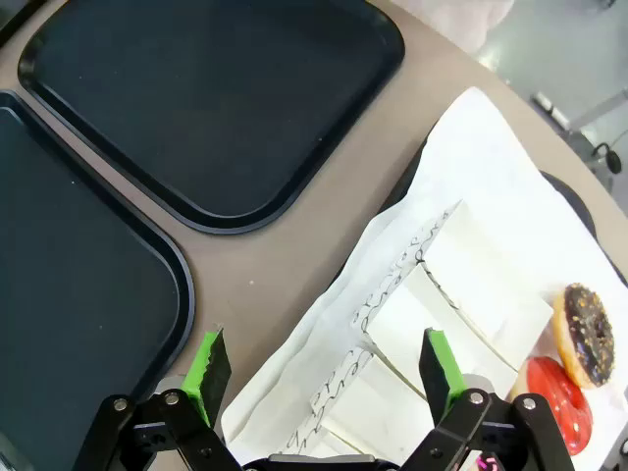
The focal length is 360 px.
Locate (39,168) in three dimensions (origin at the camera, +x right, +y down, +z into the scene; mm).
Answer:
(-239, -64, 238)

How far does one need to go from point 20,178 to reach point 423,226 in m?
0.338

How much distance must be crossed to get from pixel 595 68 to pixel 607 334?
174.3cm

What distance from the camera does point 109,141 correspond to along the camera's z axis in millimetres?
250

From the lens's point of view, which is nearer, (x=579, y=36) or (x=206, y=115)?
(x=206, y=115)

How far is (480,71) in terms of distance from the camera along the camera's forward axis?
1.007 ft

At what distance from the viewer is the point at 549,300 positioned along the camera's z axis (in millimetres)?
252

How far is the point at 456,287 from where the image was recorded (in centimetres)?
21.2

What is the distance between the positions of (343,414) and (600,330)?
224mm

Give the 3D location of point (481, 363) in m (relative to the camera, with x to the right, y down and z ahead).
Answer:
(0.108, 0.079, 0.205)

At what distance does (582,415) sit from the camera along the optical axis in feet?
0.634

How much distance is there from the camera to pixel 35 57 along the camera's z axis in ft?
0.825

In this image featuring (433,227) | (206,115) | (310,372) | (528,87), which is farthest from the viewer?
(528,87)

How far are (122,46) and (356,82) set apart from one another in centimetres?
22.4

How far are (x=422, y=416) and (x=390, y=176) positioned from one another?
179 millimetres

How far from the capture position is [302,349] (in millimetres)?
197

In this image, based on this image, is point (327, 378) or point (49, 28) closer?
point (327, 378)

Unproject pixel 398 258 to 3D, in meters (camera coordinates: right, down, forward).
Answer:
(0.053, 0.010, 0.221)

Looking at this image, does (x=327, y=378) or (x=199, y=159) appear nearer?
(x=327, y=378)

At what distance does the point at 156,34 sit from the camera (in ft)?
0.888

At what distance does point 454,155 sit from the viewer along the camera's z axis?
251 millimetres

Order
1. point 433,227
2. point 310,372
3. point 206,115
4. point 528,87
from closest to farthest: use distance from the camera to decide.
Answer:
point 310,372, point 433,227, point 206,115, point 528,87

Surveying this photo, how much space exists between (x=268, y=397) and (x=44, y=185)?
0.815 ft
